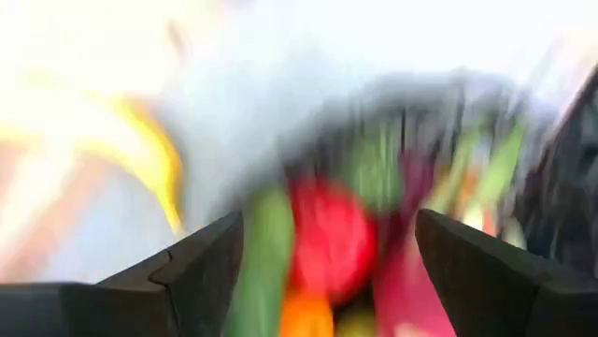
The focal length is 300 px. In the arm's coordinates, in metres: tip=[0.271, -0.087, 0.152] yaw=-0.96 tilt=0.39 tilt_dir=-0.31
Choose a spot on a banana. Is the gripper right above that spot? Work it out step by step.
Banana: at (52, 115)
Going straight down, the gripper lands at: (281, 190)
Error right in the picture ≈ -0.146 m
Error up in the picture ≈ 0.047 m
Picture right, in the arm's axes = (cos(yaw), sin(yaw)) = (cos(-0.96), sin(-0.96)) = (0.574, -0.819)
Picture up, in the arm's axes = (-sin(yaw), cos(yaw)) = (0.819, 0.574)
Move = error right × picture right + error up × picture up = -0.146 × (0.574, -0.819) + 0.047 × (0.819, 0.574) = (-0.045, 0.147) m
Goal = tip + move = (0.271, -0.087) + (-0.045, 0.147) = (0.226, 0.060) m
Distance to move = √((-0.045)² + 0.147²) = 0.154 m
Lined up (within 0.02 m)? 0.154 ≥ 0.02, so no
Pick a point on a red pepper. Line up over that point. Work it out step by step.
Red pepper: at (334, 249)
Going straight down, the gripper lands at: (281, 190)
Error right in the picture ≈ 0.036 m
Error up in the picture ≈ -0.041 m
Picture right, in the arm's axes = (cos(yaw), sin(yaw)) = (cos(-0.96), sin(-0.96)) = (0.574, -0.819)
Picture up, in the arm's axes = (-sin(yaw), cos(yaw)) = (0.819, 0.574)
Move = error right × picture right + error up × picture up = 0.036 × (0.574, -0.819) + (-0.041) × (0.819, 0.574) = (-0.013, -0.053) m
Goal = tip + move = (0.271, -0.087) + (-0.013, -0.053) = (0.258, -0.140) m
Distance to move = √((-0.013)² + (-0.053)²) = 0.055 m
Lined up to begin with (within 0.02 m)? 0.055 ≥ 0.02, so no
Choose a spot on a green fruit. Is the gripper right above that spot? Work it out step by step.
Green fruit: at (370, 174)
Going straight down, the gripper lands at: (281, 190)
Error right in the picture ≈ 0.061 m
Error up in the picture ≈ 0.006 m
Picture right, in the arm's axes = (cos(yaw), sin(yaw)) = (cos(-0.96), sin(-0.96)) = (0.574, -0.819)
Picture up, in the arm's axes = (-sin(yaw), cos(yaw)) = (0.819, 0.574)
Move = error right × picture right + error up × picture up = 0.061 × (0.574, -0.819) + 0.006 × (0.819, 0.574) = (0.040, -0.047) m
Goal = tip + move = (0.271, -0.087) + (0.040, -0.047) = (0.311, -0.134) m
Distance to move = √(0.040² + (-0.047)²) = 0.062 m
Lined up (within 0.02 m)? 0.062 ≥ 0.02, so no
